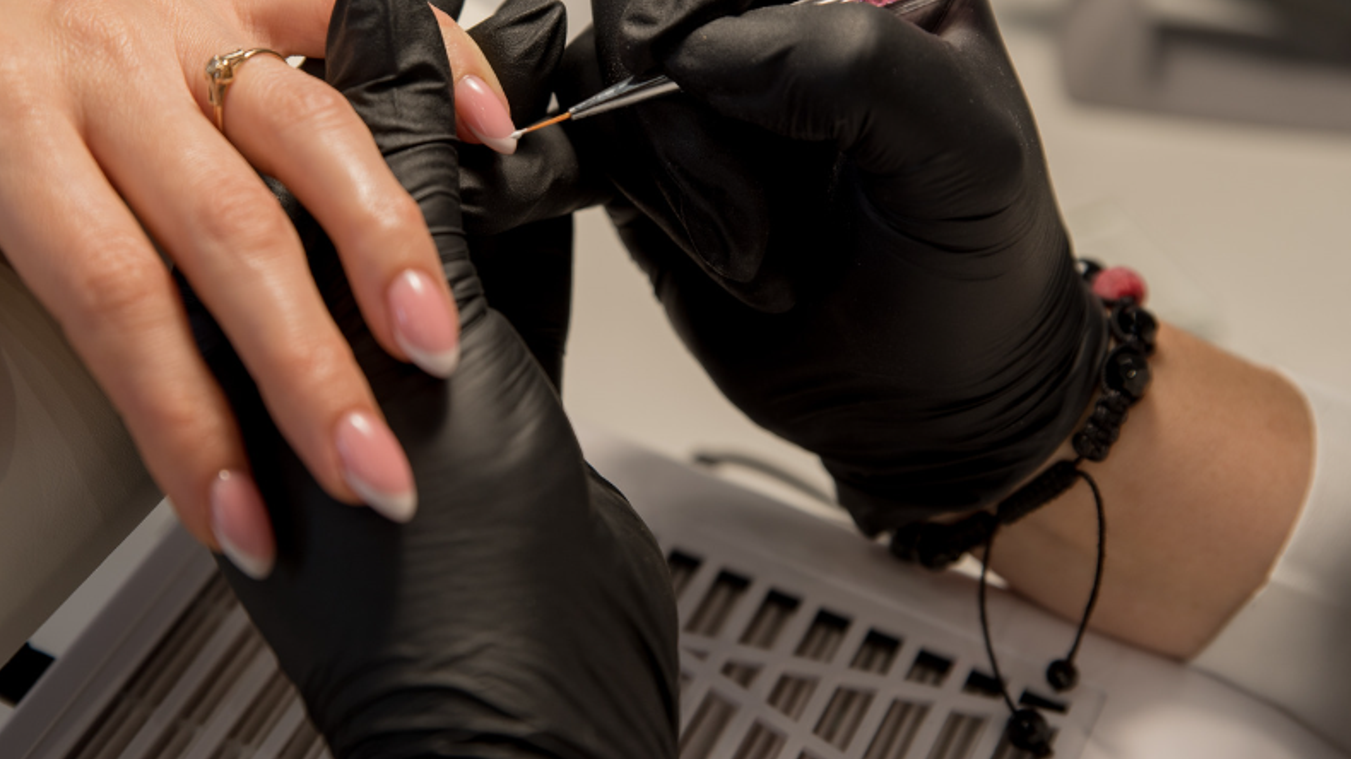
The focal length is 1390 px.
distance the macrame cord bracelet at <1052, 486> and the black latex glove at <837, 171>
I need it in meters.
0.09 m

